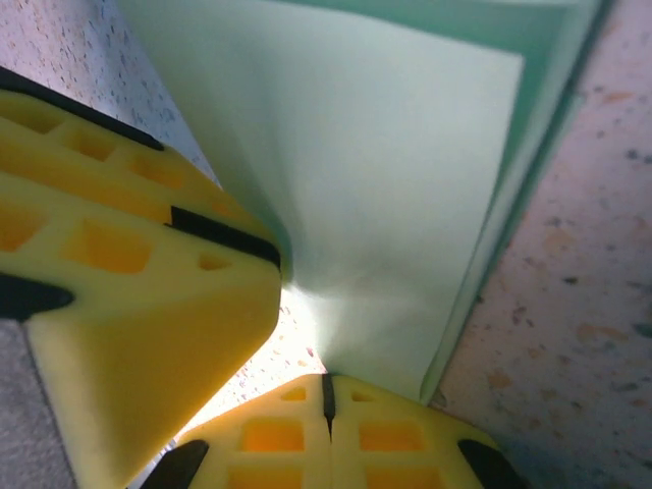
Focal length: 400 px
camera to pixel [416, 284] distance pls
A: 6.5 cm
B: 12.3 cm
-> A
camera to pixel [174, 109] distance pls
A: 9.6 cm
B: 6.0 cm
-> A
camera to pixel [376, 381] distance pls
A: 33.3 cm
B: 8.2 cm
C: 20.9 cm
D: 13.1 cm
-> B
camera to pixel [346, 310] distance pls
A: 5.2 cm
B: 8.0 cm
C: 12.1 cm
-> B
